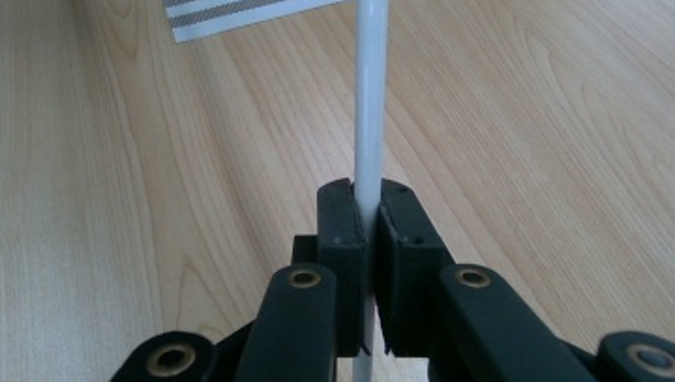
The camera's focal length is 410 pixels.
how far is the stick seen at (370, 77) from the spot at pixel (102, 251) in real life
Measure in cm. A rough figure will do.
about 16 cm
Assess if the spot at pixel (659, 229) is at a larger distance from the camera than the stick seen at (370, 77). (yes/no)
yes
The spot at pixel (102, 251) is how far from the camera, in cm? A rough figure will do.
about 18 cm
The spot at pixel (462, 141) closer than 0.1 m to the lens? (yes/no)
no
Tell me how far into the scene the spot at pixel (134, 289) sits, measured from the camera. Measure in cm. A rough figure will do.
about 17 cm
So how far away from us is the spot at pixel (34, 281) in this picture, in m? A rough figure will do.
about 0.17 m
